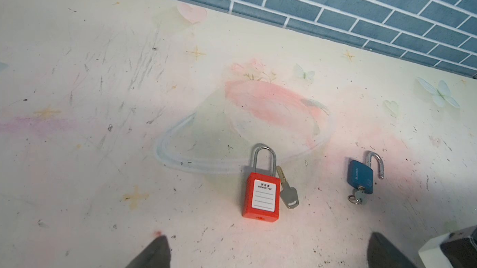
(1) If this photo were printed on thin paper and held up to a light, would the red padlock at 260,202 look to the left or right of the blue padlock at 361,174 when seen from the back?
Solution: right
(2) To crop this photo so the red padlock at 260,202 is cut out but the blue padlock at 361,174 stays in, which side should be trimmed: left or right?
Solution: left
